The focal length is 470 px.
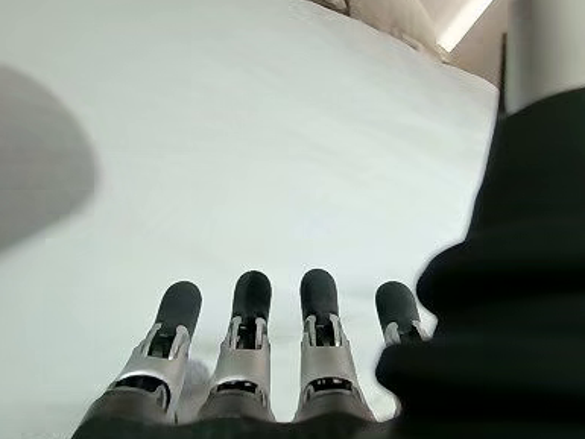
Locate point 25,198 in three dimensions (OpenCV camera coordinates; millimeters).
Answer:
(-144, -12, 252)

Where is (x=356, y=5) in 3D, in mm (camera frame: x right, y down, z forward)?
(191, -625, 1312)

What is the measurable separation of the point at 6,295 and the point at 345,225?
0.22 m

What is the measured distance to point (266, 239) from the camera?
1.006 feet

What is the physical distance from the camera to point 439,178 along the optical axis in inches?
19.23

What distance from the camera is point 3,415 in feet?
0.62

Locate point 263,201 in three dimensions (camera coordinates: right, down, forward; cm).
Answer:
(-1.9, -1.3, 33.0)

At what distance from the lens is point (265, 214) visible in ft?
1.05

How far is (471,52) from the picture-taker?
8.503 ft

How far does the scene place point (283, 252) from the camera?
30.6 cm

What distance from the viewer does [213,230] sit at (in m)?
0.29

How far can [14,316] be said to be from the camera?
0.21 metres

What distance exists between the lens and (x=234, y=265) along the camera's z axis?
281 millimetres
